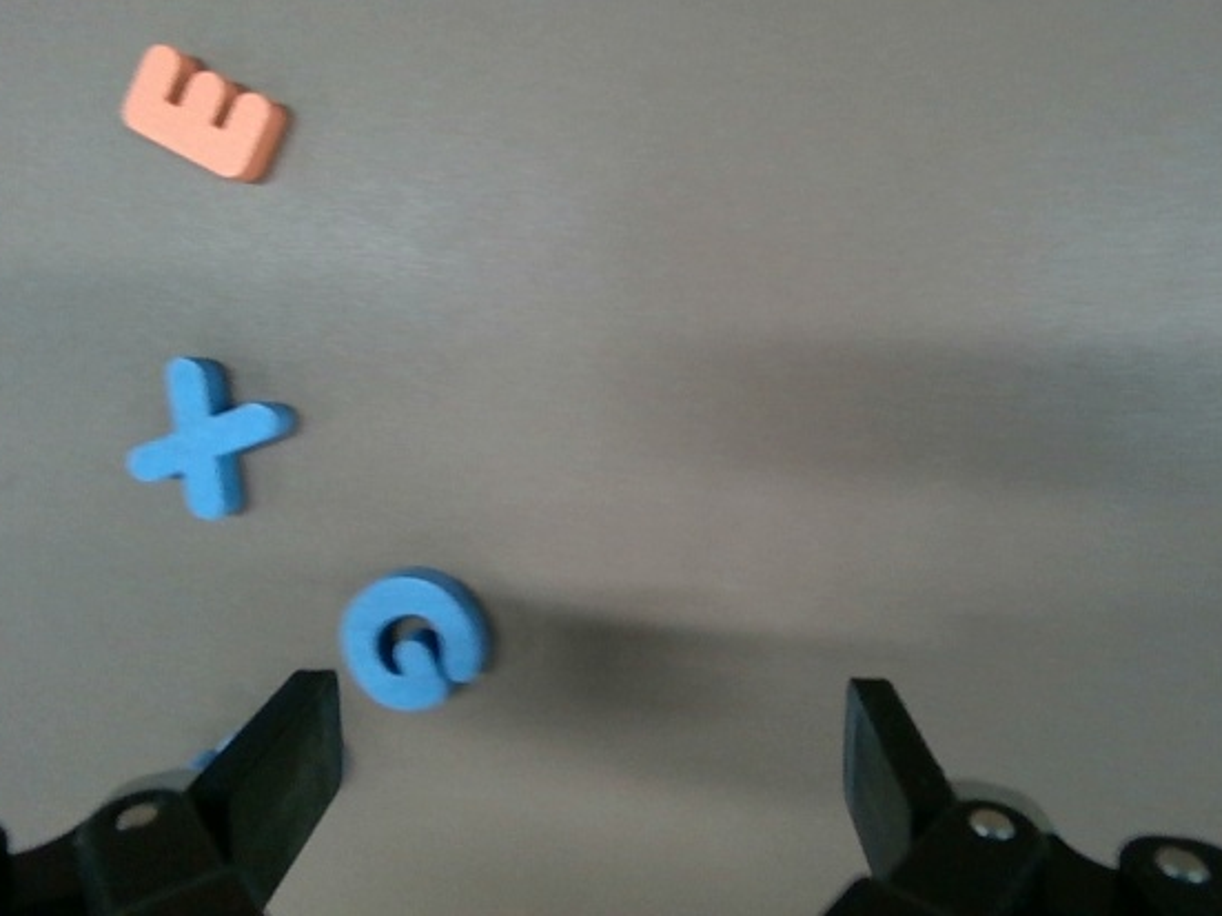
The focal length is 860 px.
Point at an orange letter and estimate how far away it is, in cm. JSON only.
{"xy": [180, 105], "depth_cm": 19.3}
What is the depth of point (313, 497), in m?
0.206
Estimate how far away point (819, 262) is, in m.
0.193
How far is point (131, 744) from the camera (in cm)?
21.5
